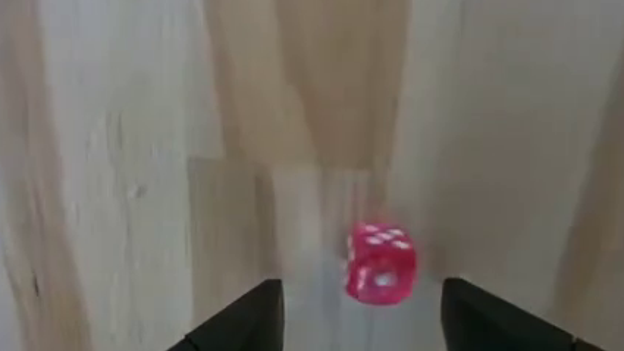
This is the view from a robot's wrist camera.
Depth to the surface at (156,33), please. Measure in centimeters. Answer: 9.3
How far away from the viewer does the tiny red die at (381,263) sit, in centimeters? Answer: 10.4
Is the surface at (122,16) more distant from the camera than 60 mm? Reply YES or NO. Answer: YES
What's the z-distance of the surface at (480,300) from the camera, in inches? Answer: 3.5
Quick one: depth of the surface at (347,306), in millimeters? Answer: 113
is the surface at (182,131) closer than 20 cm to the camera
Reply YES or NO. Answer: YES
